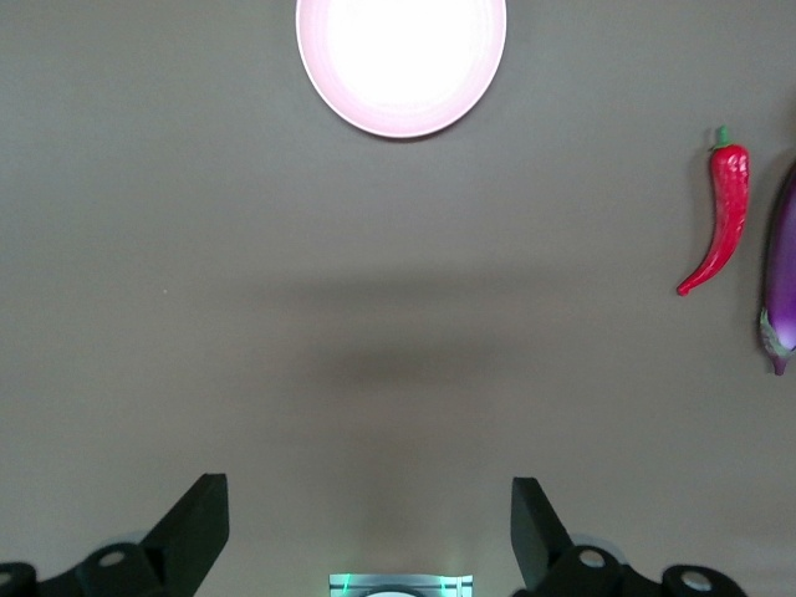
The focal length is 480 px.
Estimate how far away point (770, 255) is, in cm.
51.0
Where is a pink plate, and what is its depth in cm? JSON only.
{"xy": [402, 67], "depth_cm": 47.5}
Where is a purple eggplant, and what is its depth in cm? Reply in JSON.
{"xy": [777, 316], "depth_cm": 51.7}
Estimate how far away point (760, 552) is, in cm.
61.7
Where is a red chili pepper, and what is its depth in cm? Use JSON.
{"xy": [730, 158], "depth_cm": 47.5}
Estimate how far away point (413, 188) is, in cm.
51.0
